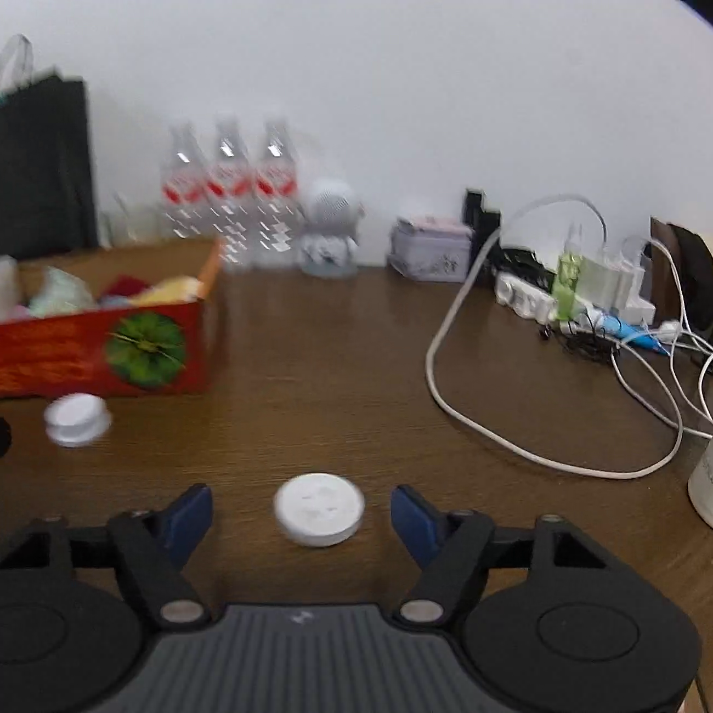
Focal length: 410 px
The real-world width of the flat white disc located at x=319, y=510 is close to 4.2 centimetres.
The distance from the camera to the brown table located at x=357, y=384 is 29.7 centimetres.
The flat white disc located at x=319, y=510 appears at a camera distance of 18.3 centimetres.
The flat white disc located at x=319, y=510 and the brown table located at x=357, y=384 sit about 13.3 centimetres from each other.
